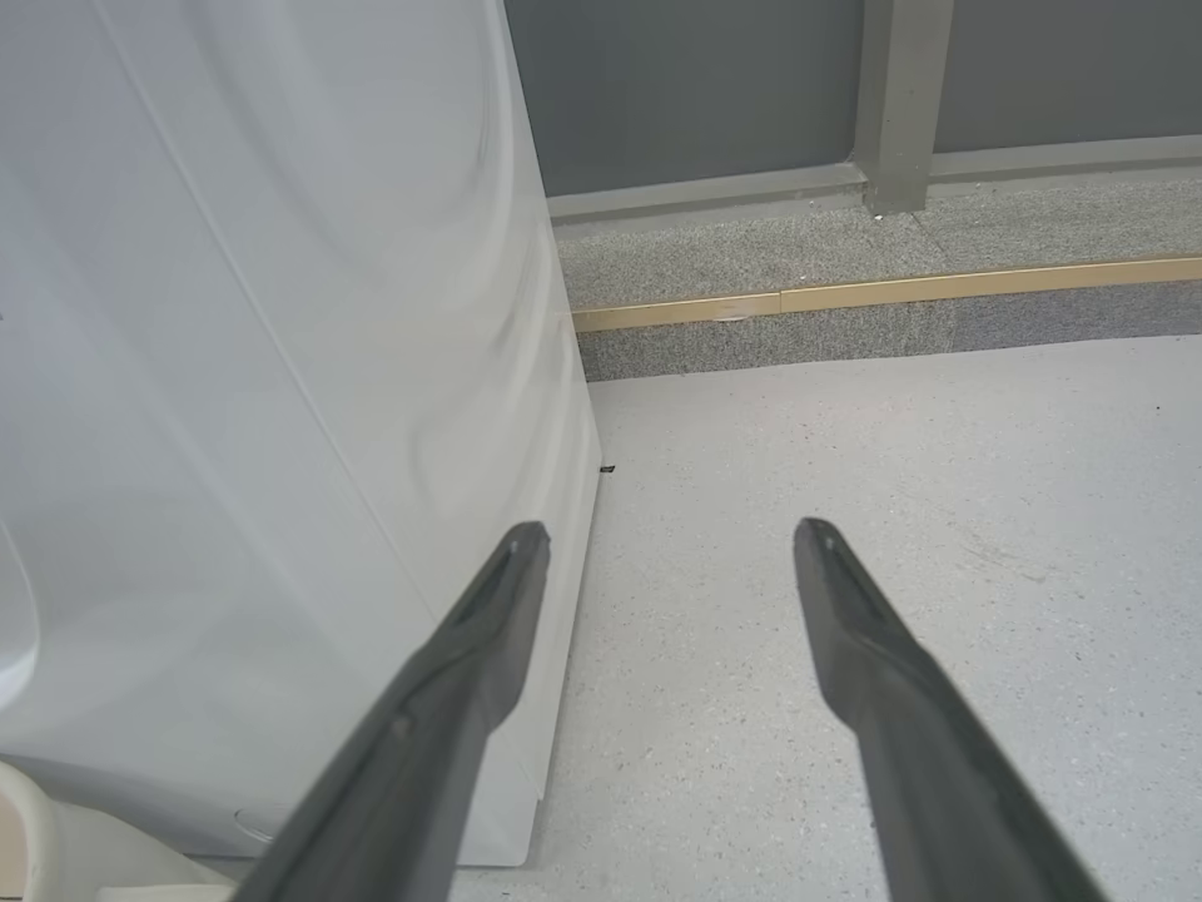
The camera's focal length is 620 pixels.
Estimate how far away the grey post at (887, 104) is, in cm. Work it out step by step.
Physical size ≈ 11.0 cm
Edge pixels: (858, 102), (938, 109)
Size in the image = √((938 - 858)² + (109 - 102)²) = 80 px
Depth = focal length · physical size / size in the image = 620 · 11.0 / 80 = 85.2 cm
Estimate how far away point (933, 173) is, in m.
0.947
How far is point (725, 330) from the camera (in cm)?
83.8
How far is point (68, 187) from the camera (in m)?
0.138
